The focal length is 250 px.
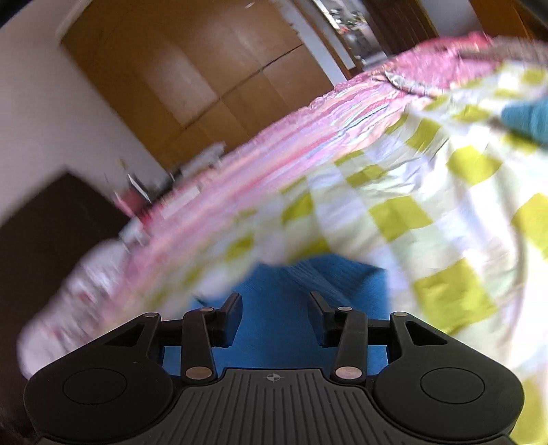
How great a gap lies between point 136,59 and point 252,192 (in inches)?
81.77

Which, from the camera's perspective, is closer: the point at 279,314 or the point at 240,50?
the point at 279,314

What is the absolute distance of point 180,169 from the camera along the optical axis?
165.4 cm

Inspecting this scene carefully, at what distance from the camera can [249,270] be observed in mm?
333

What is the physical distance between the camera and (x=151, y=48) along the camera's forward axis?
4.994 ft

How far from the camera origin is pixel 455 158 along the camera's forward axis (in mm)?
223

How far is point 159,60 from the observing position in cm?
160.2

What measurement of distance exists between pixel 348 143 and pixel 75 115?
2086mm

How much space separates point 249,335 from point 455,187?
0.837 ft

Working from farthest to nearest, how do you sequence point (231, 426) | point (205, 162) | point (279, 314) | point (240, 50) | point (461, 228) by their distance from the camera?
1. point (240, 50)
2. point (205, 162)
3. point (279, 314)
4. point (461, 228)
5. point (231, 426)

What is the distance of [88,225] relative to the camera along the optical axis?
43.74 inches

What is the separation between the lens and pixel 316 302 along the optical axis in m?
0.12

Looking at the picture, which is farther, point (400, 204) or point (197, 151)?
point (197, 151)

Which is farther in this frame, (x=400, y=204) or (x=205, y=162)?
(x=205, y=162)

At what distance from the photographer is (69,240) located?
3.167ft

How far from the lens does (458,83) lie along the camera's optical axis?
360 mm

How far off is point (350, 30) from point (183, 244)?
17.672 feet

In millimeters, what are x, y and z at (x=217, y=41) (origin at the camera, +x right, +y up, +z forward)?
(-459, 1551, 1556)

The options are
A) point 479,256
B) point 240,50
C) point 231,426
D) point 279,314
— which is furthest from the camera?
point 240,50

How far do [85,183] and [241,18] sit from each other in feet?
5.45

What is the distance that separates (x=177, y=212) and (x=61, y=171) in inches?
36.43

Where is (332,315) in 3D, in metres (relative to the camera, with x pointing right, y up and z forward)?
(0.023, -0.032, 0.099)

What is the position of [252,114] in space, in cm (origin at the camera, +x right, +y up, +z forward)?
(-18.4, 101.4, 194.4)
